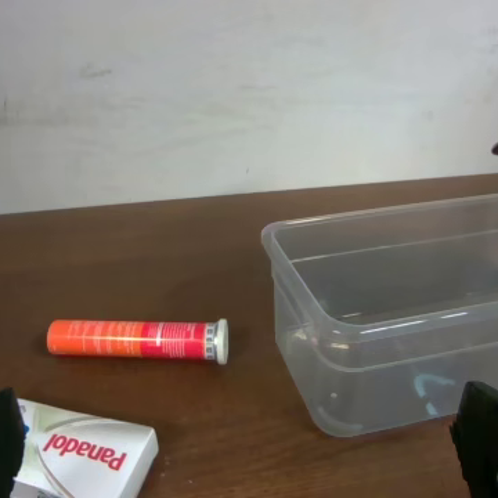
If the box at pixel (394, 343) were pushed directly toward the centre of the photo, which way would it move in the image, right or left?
left
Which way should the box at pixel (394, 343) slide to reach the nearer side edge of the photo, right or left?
right
